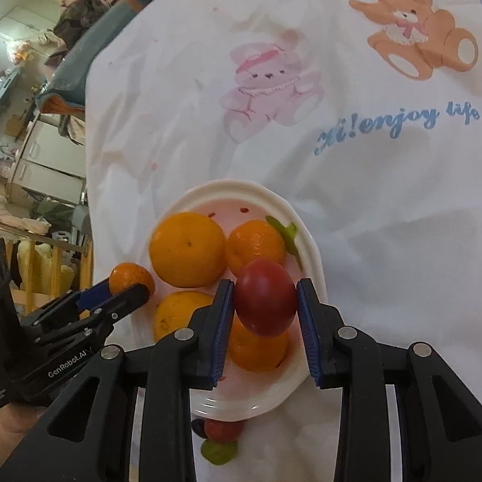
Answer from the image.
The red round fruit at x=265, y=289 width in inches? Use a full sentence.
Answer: The red round fruit at x=265, y=289 is roughly 1.2 inches across.
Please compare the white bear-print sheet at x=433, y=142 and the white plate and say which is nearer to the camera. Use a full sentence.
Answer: Looking at the white bear-print sheet and the white plate, the camera sits closer to the white bear-print sheet.
